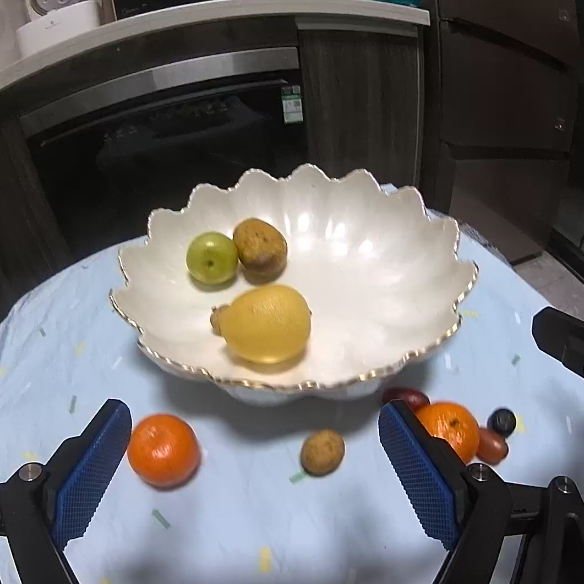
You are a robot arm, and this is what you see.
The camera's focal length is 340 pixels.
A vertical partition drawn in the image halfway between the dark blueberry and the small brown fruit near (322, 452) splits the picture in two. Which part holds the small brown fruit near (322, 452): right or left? Left.
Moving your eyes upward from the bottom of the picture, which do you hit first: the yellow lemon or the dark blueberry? The dark blueberry.
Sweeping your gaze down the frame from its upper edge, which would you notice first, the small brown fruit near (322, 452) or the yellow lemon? The yellow lemon.
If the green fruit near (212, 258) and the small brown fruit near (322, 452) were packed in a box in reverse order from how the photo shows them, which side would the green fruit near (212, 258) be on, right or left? Right.
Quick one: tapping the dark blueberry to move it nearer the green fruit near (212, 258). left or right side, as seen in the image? Right.
